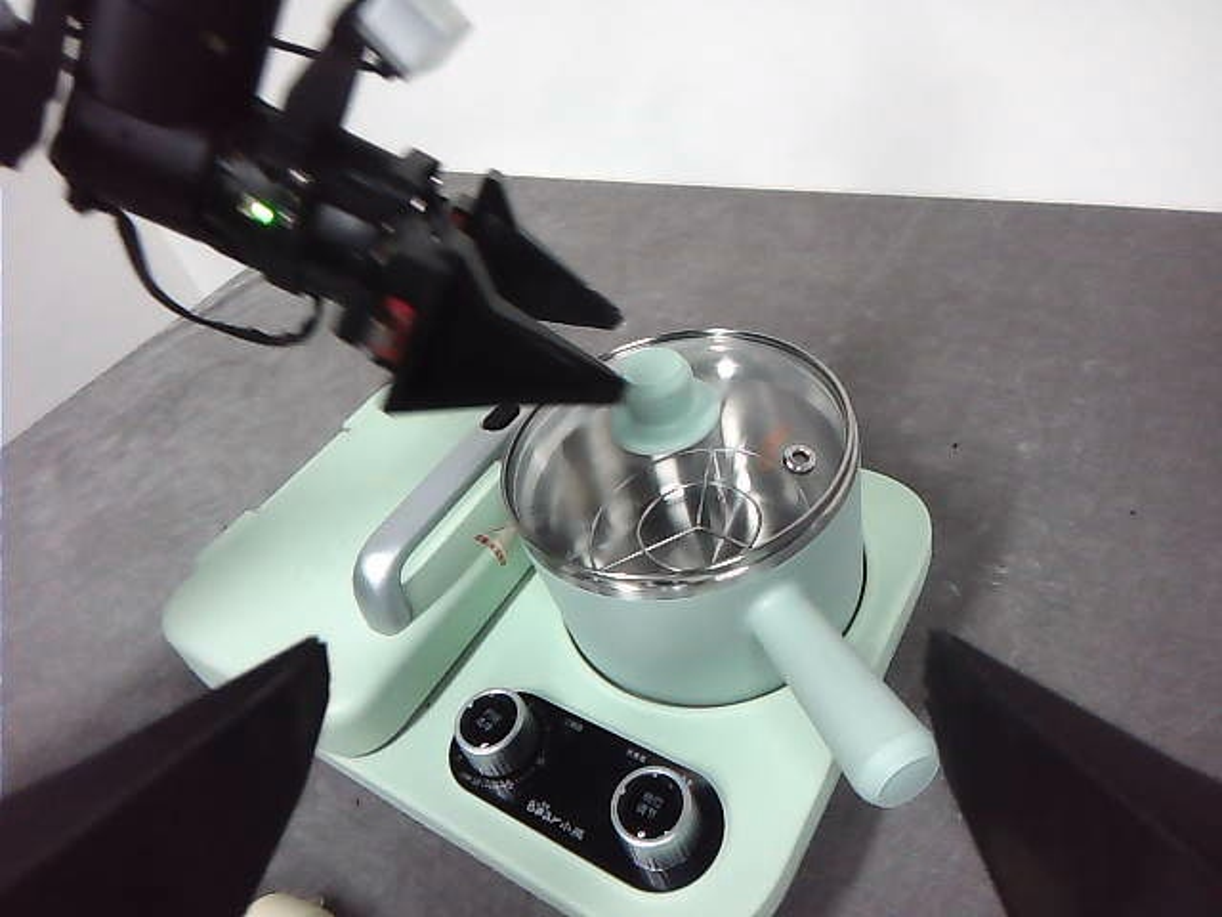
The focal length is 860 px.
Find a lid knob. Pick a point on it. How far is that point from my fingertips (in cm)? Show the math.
Where the fingertips would meet: pixel (633, 662), depth ≈ 12.3 cm
Lid knob: pixel (669, 411), depth ≈ 35.7 cm
Forward = object depth − fingertip depth = 35.7 − 12.3 = 23.4 cm
Right of the fingertips ≈ 1.7 cm
Down from the fingertips ≈ -4.8 cm
Distance = √(forward² + right² + down²) = √(23.4² + 1.7² + (-4.8)²) = 23.9 cm
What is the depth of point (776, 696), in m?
0.378
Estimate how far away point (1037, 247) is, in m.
0.656
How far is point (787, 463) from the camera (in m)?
0.371
